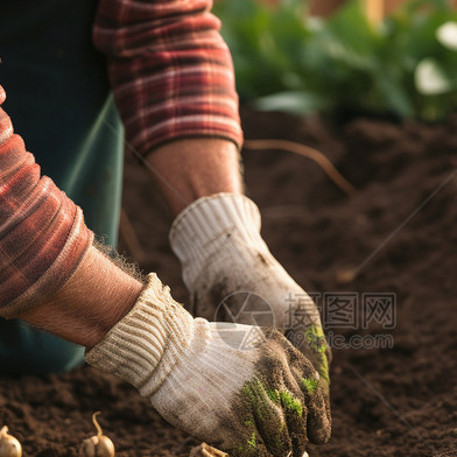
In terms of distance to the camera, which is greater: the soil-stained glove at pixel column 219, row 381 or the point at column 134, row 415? The point at column 134, row 415.
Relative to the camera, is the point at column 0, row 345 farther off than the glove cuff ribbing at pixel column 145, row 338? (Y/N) Y.
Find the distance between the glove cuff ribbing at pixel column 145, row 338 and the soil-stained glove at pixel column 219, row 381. Roughly 0.069 metres.
